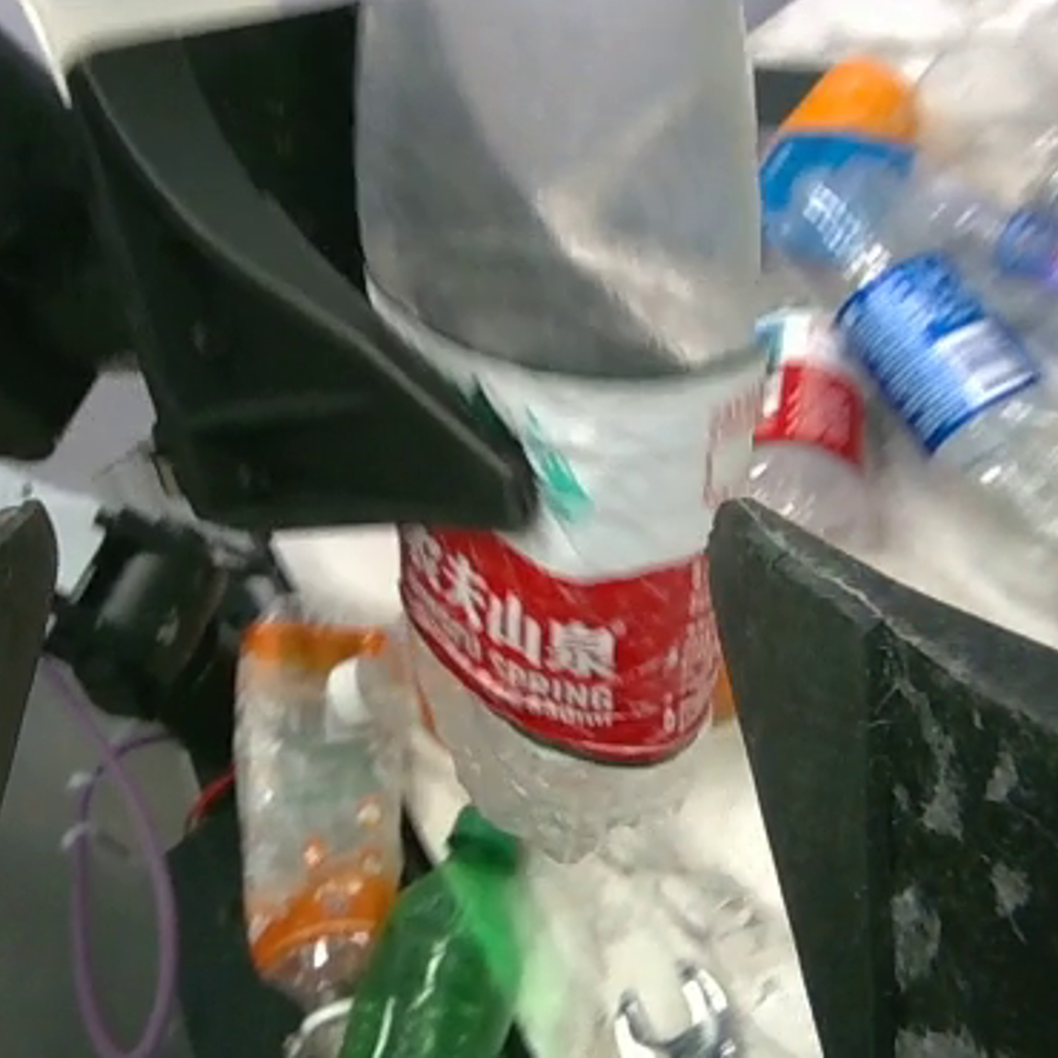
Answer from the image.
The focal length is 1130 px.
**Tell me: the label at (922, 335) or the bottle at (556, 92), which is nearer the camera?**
The bottle

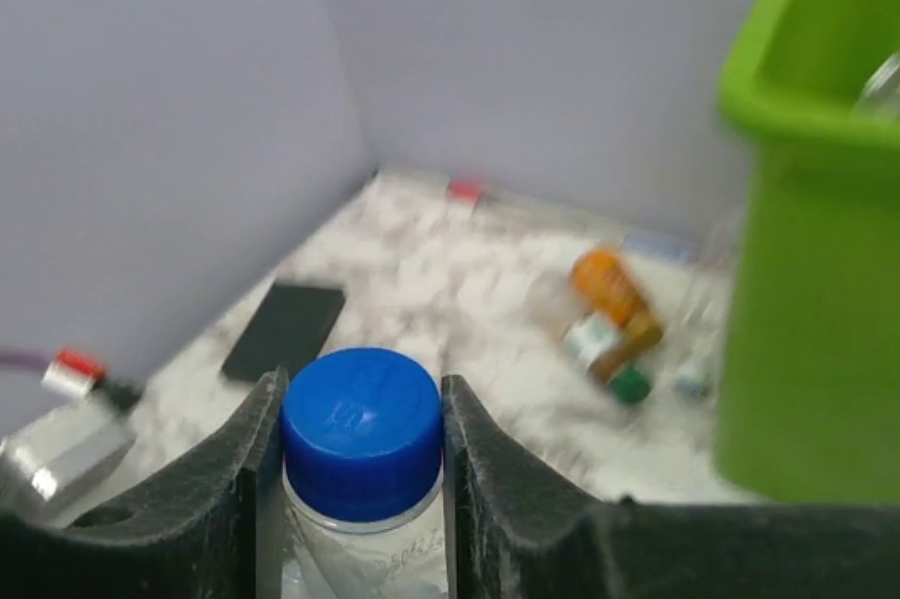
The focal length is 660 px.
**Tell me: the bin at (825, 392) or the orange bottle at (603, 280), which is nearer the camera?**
The bin

